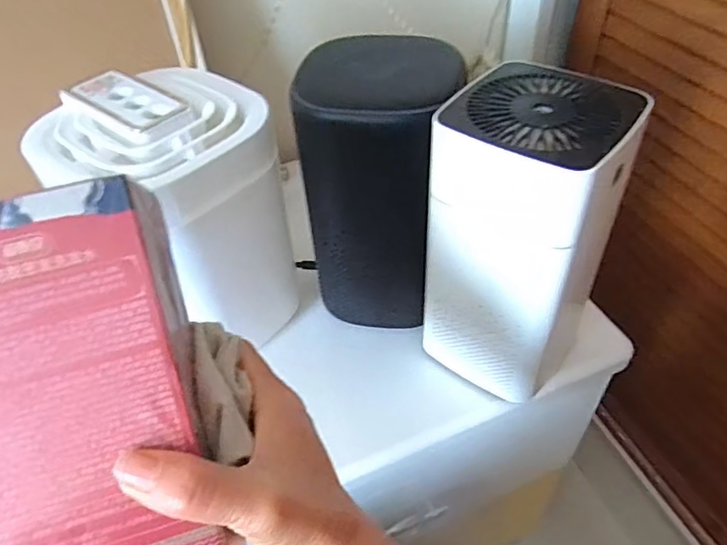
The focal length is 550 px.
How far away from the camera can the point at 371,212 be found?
0.389 m

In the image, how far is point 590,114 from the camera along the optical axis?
30.7 cm

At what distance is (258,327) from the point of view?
463 mm

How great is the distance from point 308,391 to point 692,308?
44.4 centimetres

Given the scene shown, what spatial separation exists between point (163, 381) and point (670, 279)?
1.966ft

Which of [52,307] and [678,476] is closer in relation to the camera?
[52,307]

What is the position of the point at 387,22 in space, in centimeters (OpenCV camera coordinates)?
(2.8, -28.6, 63.0)

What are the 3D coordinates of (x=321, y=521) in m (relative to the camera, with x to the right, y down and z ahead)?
(-0.017, 0.100, 0.220)

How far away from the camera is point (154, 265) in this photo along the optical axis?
225 millimetres

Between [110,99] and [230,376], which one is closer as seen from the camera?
[230,376]

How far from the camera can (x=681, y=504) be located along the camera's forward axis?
705 millimetres

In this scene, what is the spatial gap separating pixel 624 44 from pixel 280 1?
0.378m

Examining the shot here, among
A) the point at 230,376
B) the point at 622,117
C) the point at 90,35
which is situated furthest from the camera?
the point at 90,35

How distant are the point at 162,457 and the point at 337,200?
0.767 ft

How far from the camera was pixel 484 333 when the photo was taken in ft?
1.276

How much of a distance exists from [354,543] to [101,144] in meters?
0.286

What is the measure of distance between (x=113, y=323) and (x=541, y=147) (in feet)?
0.723

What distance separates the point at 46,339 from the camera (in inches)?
8.21

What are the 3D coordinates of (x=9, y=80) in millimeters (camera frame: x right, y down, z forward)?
(-331, -180, 517)

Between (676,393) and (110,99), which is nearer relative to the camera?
(110,99)

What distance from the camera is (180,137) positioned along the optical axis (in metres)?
0.348

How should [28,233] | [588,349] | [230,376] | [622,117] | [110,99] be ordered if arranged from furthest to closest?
[588,349]
[110,99]
[622,117]
[230,376]
[28,233]

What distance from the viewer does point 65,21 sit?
1.757ft
